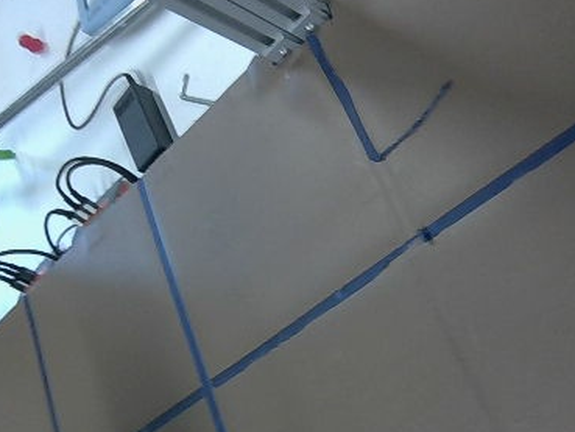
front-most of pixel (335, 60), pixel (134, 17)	pixel (335, 60)
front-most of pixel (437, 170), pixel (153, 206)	pixel (437, 170)
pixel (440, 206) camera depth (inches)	20.7
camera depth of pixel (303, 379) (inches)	22.8
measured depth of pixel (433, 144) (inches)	21.2
